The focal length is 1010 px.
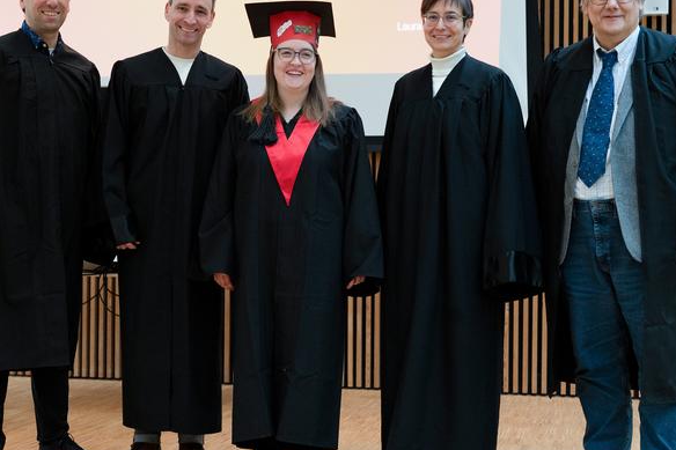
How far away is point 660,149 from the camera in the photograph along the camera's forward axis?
304 cm

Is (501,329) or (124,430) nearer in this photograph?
(501,329)

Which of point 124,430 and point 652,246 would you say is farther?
point 124,430

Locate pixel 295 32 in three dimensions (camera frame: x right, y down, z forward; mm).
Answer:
(-137, -621, 3278)

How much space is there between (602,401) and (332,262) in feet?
3.09

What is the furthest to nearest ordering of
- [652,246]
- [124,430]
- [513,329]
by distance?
[513,329], [124,430], [652,246]

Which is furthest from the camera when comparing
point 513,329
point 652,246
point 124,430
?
point 513,329

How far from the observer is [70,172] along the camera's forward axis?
3.41m

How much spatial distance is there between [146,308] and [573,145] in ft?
4.87

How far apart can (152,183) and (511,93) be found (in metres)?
1.21

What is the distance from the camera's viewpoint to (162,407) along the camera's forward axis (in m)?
3.36

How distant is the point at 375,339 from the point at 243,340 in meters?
2.65

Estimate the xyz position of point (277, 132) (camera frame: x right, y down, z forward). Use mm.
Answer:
(-196, -298, 3266)

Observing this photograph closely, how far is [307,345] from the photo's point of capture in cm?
317

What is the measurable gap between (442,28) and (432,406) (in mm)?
1180

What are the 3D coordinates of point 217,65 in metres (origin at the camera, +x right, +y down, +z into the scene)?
(-0.42, -0.56, 3.52)

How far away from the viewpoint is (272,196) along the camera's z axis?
3221mm

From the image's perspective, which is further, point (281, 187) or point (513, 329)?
point (513, 329)

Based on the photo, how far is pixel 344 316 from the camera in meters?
3.29

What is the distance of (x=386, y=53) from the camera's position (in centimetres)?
558

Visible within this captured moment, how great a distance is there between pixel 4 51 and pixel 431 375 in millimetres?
1771

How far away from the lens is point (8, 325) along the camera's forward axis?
3.31 meters

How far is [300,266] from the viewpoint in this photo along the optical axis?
10.4 ft
